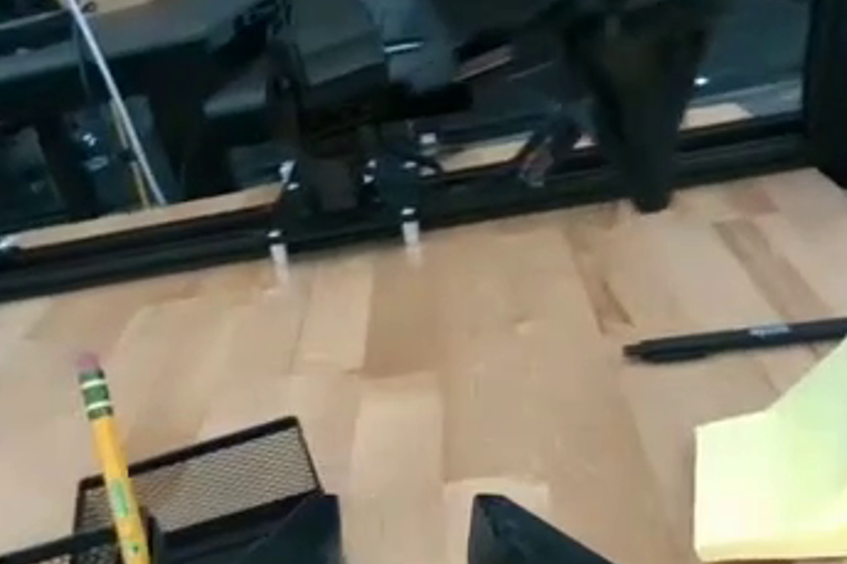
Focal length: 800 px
(1) From the wrist camera view, is the pencil on the gripper's left side?
Solution: Yes
(2) What is the forward (approach-axis) distance from the jaw tips to the pencil in meters? Leave out the unit.
Solution: 0.132
(3) What is the remaining forward travel for the fingers to reach the black pen in meters? Leave out the unit.
Solution: 0.318
(4) sideways move needed to align with the black pen in meters? Leave out the unit. Count right as positive.
Solution: 0.181
